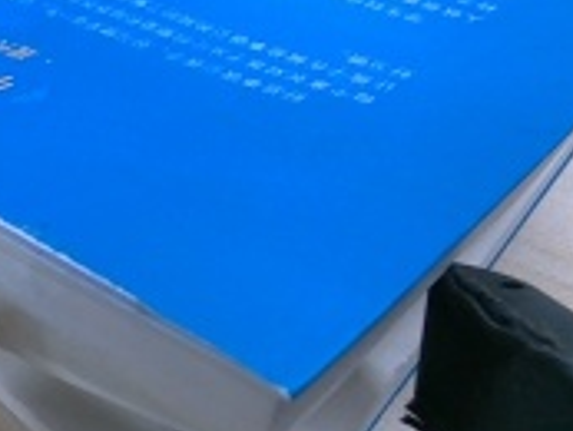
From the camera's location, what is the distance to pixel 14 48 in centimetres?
10.3

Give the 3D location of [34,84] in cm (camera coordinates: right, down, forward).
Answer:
(-3.4, -1.8, 9.5)

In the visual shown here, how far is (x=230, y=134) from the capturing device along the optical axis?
0.303 ft

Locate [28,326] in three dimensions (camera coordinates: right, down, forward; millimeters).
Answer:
(-34, 14, 89)

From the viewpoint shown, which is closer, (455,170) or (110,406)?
(455,170)

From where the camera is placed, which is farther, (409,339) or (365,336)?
(409,339)

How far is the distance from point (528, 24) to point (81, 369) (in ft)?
0.27

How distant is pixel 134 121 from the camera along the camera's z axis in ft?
0.30

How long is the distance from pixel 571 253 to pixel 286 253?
98 mm

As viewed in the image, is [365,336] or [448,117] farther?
[448,117]

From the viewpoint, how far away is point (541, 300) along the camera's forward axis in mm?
90

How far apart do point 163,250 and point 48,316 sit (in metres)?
0.02

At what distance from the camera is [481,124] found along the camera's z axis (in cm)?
9.9

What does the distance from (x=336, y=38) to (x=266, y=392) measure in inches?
2.37

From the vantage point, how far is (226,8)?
119 mm

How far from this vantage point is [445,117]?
9.9 centimetres

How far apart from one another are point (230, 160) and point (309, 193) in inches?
0.41

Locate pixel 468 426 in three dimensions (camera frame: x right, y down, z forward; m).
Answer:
(0.021, 0.025, 0.091)

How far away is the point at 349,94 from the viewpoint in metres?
0.10

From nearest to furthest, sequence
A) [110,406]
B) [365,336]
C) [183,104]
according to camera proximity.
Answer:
[365,336], [183,104], [110,406]

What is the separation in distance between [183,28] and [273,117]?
0.090 feet

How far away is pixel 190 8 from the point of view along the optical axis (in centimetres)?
11.8

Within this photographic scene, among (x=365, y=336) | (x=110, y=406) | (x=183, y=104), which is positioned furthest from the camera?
(x=110, y=406)
